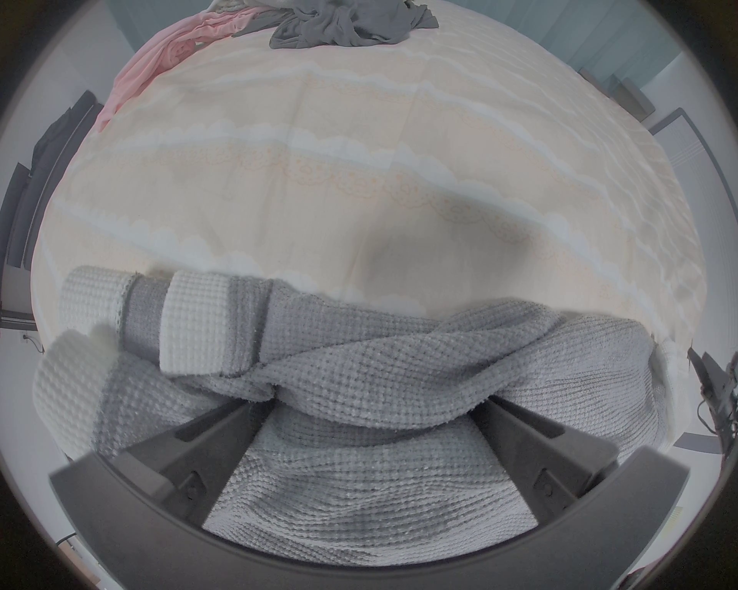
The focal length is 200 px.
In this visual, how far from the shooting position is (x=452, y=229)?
0.299 feet

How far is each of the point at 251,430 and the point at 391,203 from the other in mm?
119

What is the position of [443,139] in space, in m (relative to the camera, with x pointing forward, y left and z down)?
(0.097, -0.046, -0.093)

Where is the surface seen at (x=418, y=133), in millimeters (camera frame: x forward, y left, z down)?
(96, -30, -95)

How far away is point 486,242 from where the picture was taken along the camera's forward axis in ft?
0.302

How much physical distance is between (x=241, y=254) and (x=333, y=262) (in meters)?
0.044

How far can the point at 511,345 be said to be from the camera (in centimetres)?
6.6

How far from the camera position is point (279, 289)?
8.2cm

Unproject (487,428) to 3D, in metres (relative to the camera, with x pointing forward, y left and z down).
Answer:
(0.065, -0.050, 0.056)

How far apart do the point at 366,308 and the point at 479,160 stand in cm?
11.2

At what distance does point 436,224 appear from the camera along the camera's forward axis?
0.298 ft

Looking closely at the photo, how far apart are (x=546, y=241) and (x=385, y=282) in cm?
10.8

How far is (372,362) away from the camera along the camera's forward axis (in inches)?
2.52

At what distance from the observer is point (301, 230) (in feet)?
0.283

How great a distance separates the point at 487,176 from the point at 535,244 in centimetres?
4.9

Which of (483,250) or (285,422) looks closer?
(285,422)

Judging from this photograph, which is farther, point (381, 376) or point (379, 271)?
point (379, 271)

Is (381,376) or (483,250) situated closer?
(381,376)

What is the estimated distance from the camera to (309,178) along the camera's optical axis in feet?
0.291

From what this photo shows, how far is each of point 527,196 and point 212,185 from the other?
189mm

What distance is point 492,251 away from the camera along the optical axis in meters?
0.092
